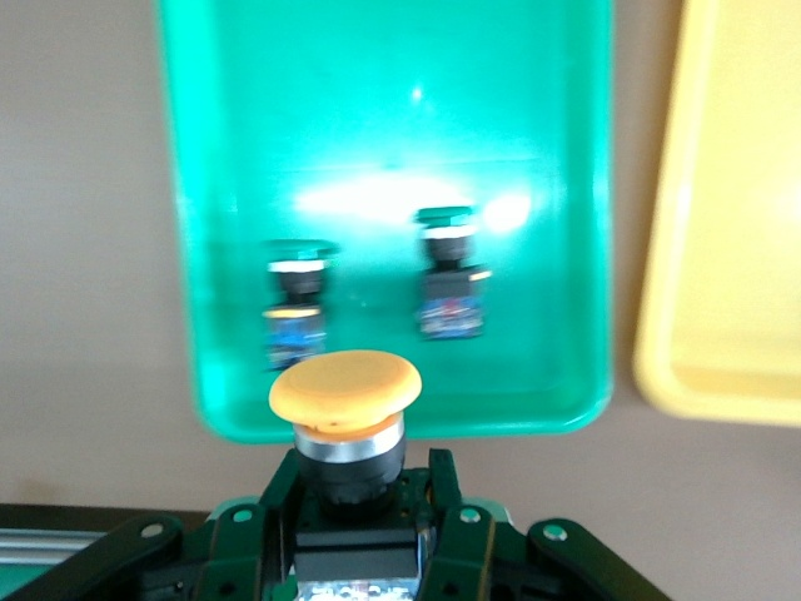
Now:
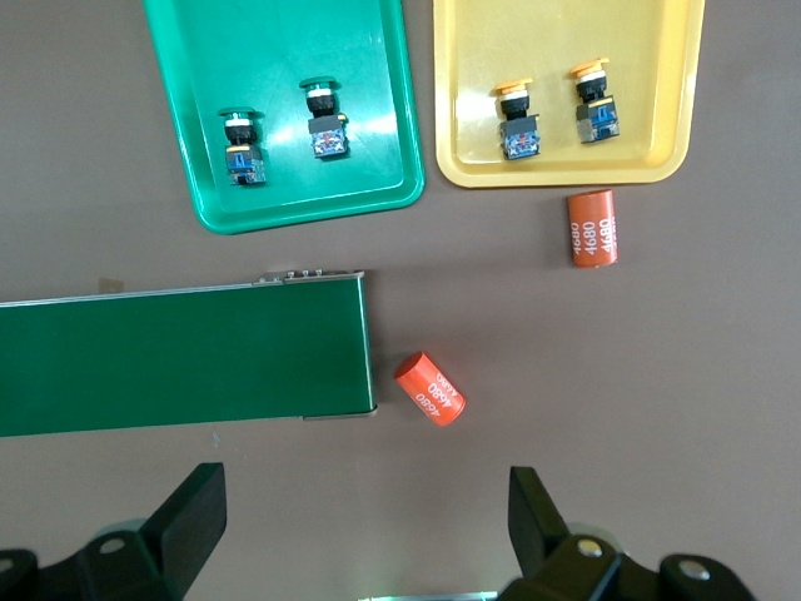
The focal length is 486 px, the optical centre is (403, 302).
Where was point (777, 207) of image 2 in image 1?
out of view
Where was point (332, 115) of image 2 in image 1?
[465, 271]
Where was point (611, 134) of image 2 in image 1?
out of view
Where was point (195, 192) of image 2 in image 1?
[205, 368]
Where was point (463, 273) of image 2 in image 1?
[642, 543]
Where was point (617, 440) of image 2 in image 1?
out of view
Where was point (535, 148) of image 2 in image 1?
out of view
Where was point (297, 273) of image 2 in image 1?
hidden
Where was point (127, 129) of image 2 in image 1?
[104, 247]
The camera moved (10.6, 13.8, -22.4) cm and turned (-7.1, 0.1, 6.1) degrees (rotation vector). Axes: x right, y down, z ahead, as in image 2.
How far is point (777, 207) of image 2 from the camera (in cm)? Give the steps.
Match in image 1: out of view, so can't triangulate
Depth ~ 54.4 cm
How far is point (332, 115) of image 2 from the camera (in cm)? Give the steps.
Match in image 1: (465, 271)
Lens distortion: small
Without the rotation = (465, 271) rotated by (7.1, -0.1, -6.1) degrees = (458, 203)
Shift in x = 458 - 332 = 126 px
Pixels from centre = 458 - 403 = 55 px
Depth = (focal length * move right - pixels from centre * move ahead) / shift = (486 * 10.6 - 55 * (-22.4)) / 126 = (5151.6 - (-1232)) / 126 = 6383.6 / 126 = 50.7 cm
